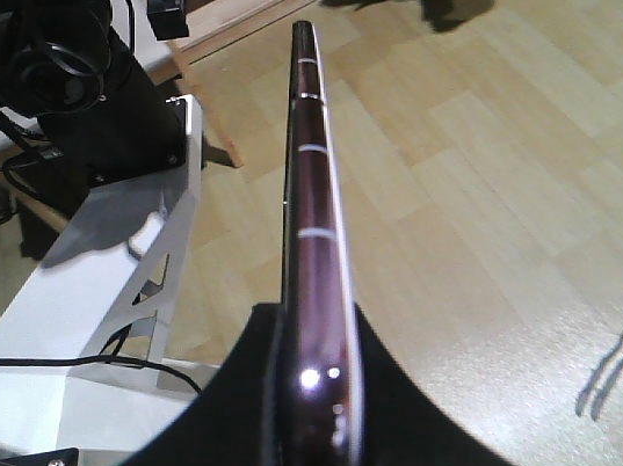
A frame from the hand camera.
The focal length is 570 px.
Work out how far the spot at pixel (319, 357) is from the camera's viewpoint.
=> It's roughly 9cm from the lens.
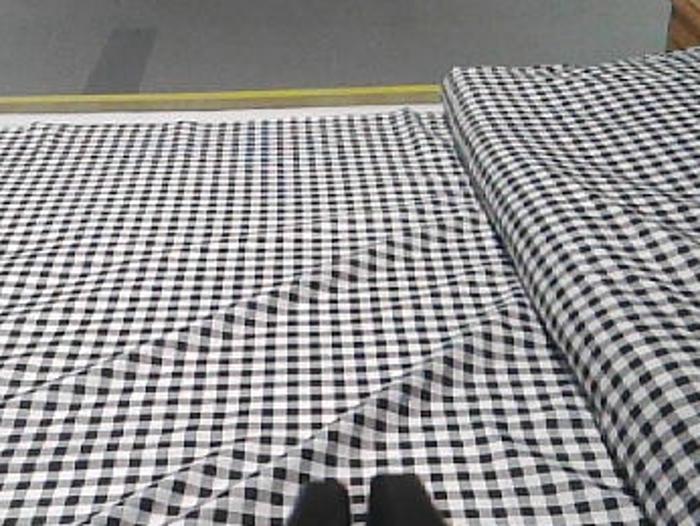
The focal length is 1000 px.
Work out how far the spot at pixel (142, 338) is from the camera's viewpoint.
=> It's roughly 95cm from the lens.
